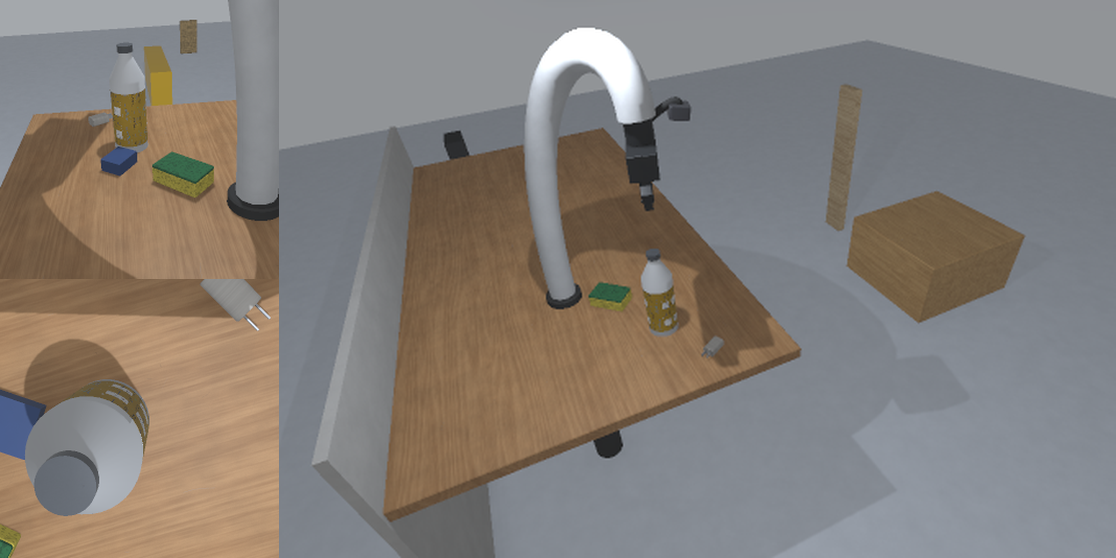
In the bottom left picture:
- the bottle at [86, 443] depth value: 325 millimetres.
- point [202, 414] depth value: 504 millimetres.
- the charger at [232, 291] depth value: 469 millimetres.
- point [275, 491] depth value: 510 millimetres.
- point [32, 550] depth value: 528 millimetres.
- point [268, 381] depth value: 497 millimetres.
